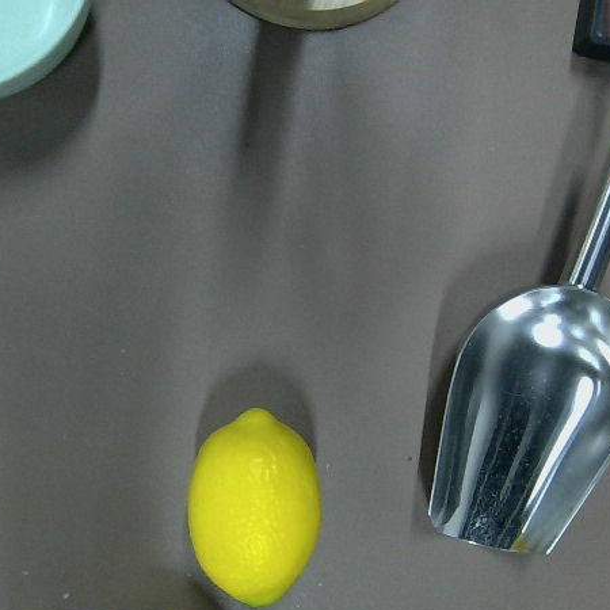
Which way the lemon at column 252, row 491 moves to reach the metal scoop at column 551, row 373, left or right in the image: right.
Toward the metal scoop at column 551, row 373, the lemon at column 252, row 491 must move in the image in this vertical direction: up.
